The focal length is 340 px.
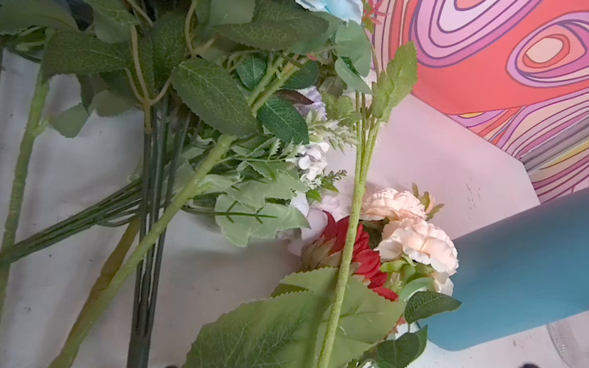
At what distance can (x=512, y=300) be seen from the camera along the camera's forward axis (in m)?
0.258

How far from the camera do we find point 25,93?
9.89 inches

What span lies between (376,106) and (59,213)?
9.38 inches

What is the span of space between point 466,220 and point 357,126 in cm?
28.1

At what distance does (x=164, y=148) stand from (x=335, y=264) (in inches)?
4.95

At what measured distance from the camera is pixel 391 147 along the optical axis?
0.458m

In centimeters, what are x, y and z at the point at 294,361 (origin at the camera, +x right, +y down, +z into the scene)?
(0.2, 9.9, 20.5)

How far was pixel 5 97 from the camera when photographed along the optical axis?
9.61 inches

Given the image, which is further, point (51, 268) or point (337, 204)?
point (337, 204)

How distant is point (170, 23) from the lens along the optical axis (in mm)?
199

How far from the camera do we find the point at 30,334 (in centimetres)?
19.5

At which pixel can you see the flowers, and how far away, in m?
[153, 236], 0.174 m

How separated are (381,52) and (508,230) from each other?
1.236 ft

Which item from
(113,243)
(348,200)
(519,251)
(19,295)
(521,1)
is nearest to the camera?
(19,295)

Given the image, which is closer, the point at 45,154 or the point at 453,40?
the point at 45,154

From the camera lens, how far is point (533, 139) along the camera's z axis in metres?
0.723

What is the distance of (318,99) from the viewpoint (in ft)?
0.922

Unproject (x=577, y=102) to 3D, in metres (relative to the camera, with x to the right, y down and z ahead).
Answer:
(0.598, -0.163, 0.636)
